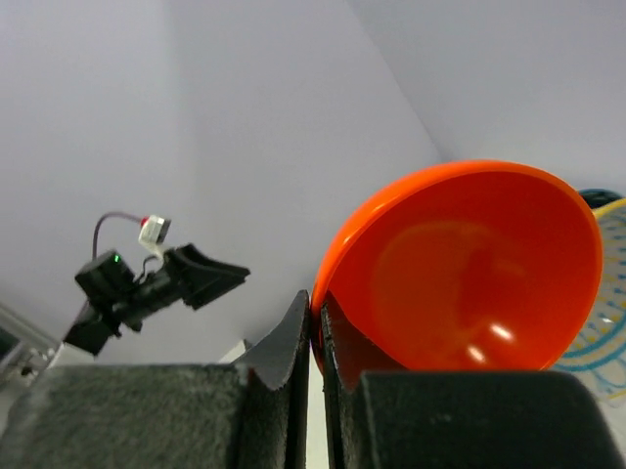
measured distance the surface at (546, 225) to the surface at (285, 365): 12.8 centimetres.
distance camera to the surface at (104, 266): 55.6 centimetres.
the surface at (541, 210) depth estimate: 15.0 centimetres.
